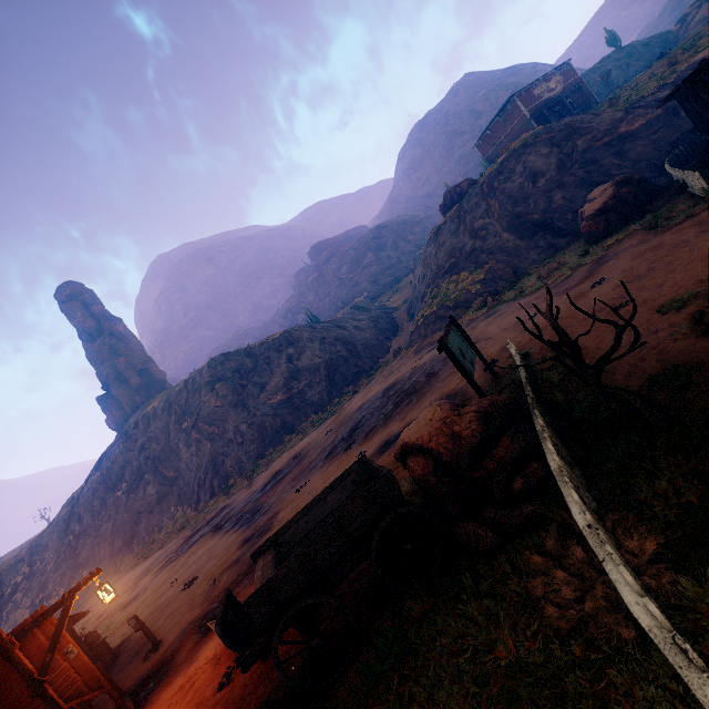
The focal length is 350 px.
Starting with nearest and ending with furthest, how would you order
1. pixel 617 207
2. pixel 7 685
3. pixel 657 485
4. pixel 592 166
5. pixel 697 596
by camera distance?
pixel 697 596 < pixel 657 485 < pixel 7 685 < pixel 617 207 < pixel 592 166

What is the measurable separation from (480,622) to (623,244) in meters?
16.0

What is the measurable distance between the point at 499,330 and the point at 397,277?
48296 mm

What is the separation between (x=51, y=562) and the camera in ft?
130

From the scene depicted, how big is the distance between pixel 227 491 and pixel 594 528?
31.2m

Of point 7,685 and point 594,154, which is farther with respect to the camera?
point 594,154

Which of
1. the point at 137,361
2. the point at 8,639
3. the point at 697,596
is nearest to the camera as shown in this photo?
the point at 697,596

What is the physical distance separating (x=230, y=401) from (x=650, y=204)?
36.4 m

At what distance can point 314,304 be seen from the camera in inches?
2810

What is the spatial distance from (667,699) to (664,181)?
86.8 feet

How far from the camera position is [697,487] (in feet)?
12.5

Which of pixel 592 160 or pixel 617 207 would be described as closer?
pixel 617 207

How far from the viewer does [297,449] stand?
25.2 meters

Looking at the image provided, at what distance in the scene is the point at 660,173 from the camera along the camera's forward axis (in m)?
21.5

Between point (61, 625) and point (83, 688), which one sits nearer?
point (61, 625)

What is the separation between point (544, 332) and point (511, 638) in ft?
31.7

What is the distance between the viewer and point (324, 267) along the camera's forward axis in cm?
7406

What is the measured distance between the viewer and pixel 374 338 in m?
38.8

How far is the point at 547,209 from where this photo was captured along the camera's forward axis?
25.1 meters

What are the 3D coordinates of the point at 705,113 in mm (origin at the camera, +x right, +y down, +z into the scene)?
(14620, -10047, 14781)

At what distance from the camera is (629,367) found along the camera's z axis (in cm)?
659

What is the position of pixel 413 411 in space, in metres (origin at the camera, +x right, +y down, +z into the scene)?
(2.28, 2.19, 13.62)

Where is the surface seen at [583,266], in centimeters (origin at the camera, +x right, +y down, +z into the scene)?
(1004, -386, 1555)
